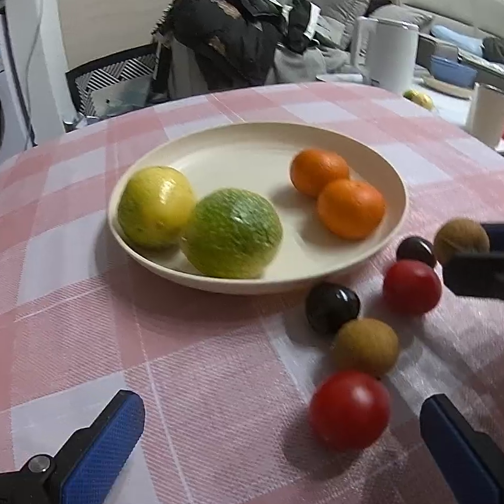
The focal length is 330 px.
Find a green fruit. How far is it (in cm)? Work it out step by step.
Position in the image: (232, 233)
Edges: (183, 228), (282, 238)
Span in pixels = sqrt((282 - 183)^2 + (238 - 228)^2) = 100 px
Physical span ≈ 5.4 cm
Distance from the camera = focal length * physical span / span in pixels = 330 * 5.4 / 100 = 17.8 cm
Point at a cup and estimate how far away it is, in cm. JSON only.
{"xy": [491, 114], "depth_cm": 57.3}
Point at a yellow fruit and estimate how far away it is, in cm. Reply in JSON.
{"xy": [155, 206], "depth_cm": 18.2}
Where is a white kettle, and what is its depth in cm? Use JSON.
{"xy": [390, 50], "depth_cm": 73.7}
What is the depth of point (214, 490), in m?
0.128
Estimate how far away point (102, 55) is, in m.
1.266
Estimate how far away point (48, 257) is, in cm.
22.3
